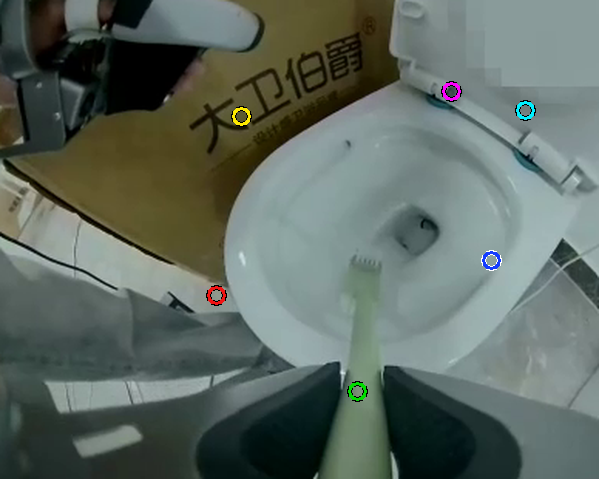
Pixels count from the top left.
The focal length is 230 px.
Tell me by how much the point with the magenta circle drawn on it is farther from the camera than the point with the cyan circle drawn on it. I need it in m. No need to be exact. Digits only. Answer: 0.09
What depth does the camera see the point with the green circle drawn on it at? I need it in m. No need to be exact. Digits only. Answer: 0.10
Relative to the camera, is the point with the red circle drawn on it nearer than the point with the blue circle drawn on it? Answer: no
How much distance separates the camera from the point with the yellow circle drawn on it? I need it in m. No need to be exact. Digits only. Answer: 0.38
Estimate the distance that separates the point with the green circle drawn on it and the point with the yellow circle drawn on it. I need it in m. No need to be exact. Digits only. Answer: 0.41
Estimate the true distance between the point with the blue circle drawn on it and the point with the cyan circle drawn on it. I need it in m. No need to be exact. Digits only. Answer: 0.20
